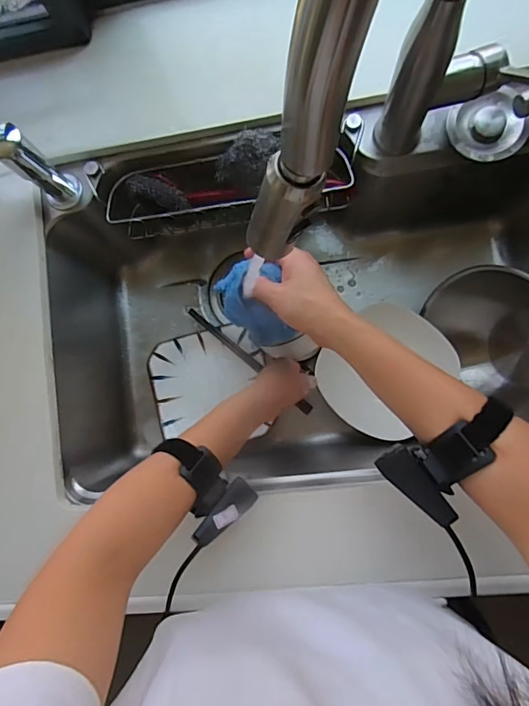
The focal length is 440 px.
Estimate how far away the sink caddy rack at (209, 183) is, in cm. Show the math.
Edge pixels: (98, 192), (354, 155)
Actual size: about 33.3 cm
Size in pixels = sqrt((354 - 98)^2 + (192 - 155)^2) = 259 px
Depth = focal length * actual size / size in pixels = 440 * 33.3 / 259 = 56.6 cm
